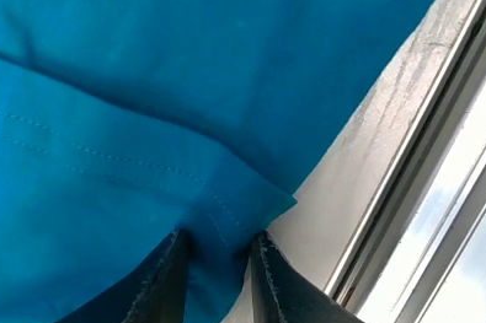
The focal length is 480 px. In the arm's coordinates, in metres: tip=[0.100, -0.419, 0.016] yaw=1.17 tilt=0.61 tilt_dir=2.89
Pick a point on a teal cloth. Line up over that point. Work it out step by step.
Teal cloth: at (108, 55)
Where the gripper would land: (220, 237)
Offset right in the picture: about -0.032 m
Offset up in the picture: about 0.055 m
Picture right, in the arm's axes = (cos(yaw), sin(yaw)) = (cos(1.17), sin(1.17)) = (0.390, 0.921)
Picture up, in the arm's axes = (-sin(yaw), cos(yaw)) = (-0.921, 0.390)
Move = offset right * picture right + offset up * picture up = -0.032 * (0.390, 0.921) + 0.055 * (-0.921, 0.390) = (-0.063, -0.008) m
Goal = tip + move = (0.100, -0.419) + (-0.063, -0.008) = (0.037, -0.427) m
Length of the move = sqrt((-0.063)^2 + (-0.008)^2) = 0.064 m
Lined up to begin with (within 0.02 m)? 0.064 >= 0.02, so no
